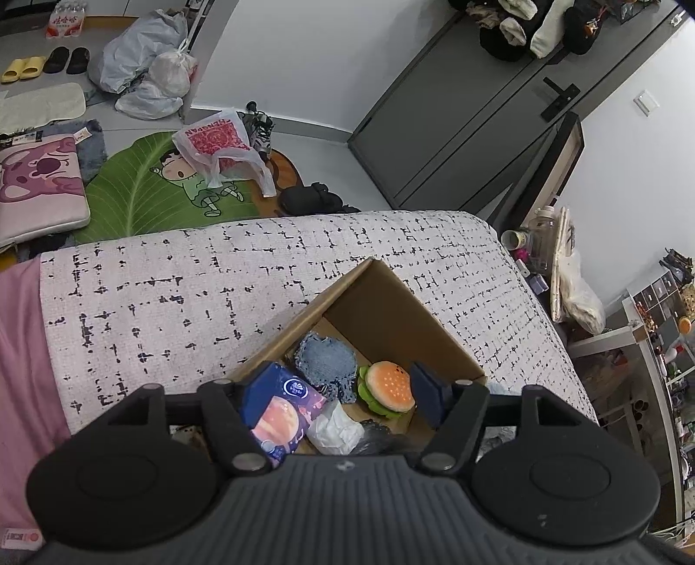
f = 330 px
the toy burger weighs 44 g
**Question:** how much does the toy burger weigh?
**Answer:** 44 g

**Question:** Under 60 cm from the camera, the plush burger located at column 389, row 386? (yes/no)
**Answer:** Yes

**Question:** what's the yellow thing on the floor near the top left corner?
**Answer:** it's a pair of yellow slippers.

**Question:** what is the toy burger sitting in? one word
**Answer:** box

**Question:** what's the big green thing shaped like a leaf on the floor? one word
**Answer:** mat

